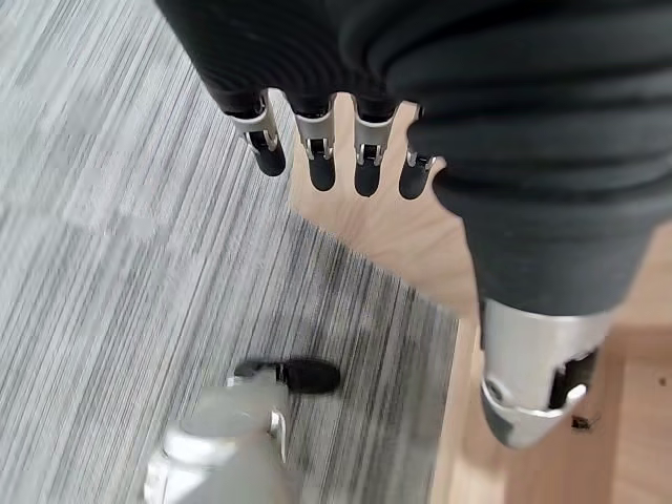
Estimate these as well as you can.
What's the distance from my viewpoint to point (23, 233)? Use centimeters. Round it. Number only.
56

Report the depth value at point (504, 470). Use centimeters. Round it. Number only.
61

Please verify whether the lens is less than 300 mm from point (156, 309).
no

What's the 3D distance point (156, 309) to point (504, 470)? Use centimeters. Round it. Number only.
69

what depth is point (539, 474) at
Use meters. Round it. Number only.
0.61

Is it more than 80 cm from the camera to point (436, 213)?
no

